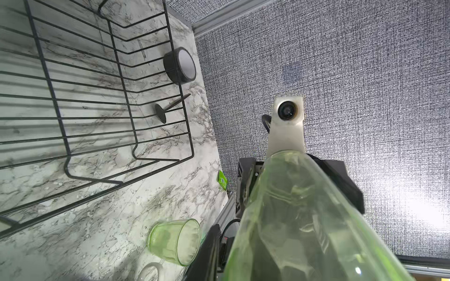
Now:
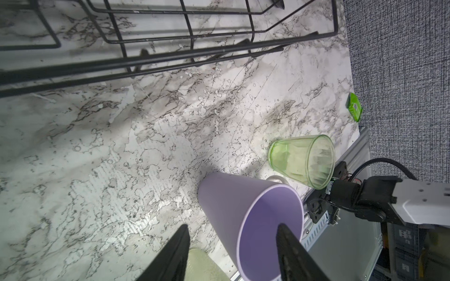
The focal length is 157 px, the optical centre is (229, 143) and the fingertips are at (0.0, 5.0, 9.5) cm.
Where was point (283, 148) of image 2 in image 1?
[159, 234]
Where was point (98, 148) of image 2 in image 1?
out of view
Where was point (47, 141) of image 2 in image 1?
out of view
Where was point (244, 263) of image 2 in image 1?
out of view
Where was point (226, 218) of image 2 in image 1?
out of view
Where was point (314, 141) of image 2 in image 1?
[183, 227]
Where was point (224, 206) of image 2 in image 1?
out of view
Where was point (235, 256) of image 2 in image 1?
out of view
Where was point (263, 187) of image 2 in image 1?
out of view
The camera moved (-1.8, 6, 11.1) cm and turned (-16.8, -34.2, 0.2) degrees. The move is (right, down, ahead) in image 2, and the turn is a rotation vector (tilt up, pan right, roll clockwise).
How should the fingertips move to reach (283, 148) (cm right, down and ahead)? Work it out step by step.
In image 1: (159, 234)
Lens distortion: small, but non-square pixels can throw off triangulation
Depth by eye ≈ 27.8 cm
Right of the camera ≈ 9.4 cm
Down from the camera ≈ 0.9 cm
From the fingertips = (right, down, depth) − fingertips = (9.4, 0.9, 27.8) − (0.0, 5.0, 9.5) = (9.4, -4.1, 18.3) cm
If I closed now, would that point be between the fingertips? no
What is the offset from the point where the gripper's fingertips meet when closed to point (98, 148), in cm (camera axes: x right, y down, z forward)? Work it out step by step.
In image 1: out of view, so can't triangulate
Depth by eye ≈ 17.0 cm
Right of the camera = (x − centre x) × depth ÷ focal length = (98 − 229) × 17.0 ÷ 157 = -14.2 cm
Down from the camera = (y − centre y) × depth ÷ focal length = (148 − 143) × 17.0 ÷ 157 = 0.5 cm
From the fingertips = (right, down, depth) − fingertips = (-14.2, 0.5, 17.0) − (0.0, 5.0, 9.5) = (-14.2, -4.5, 7.5) cm
If I closed now, would that point be between the fingertips? no
